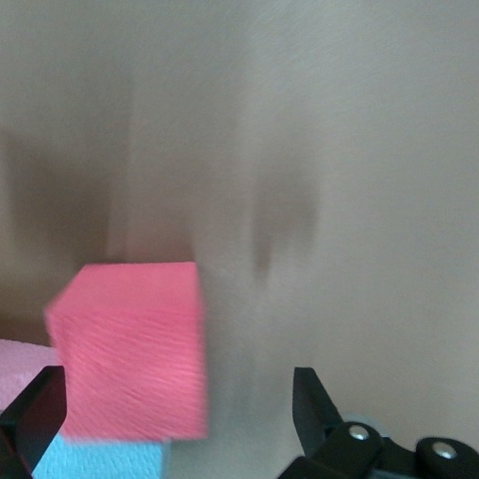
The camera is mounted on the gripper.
Prompt: From the wrist camera's view, if the gripper slides left, is it moving toward or away from the blue block at pixel [66, 459]?
a) toward
b) away from
Response: a) toward

Prompt: To tow the blue block at pixel [66, 459] toward the nearer side edge of the picture, do you pull it left?
a) no
b) yes
Response: b) yes

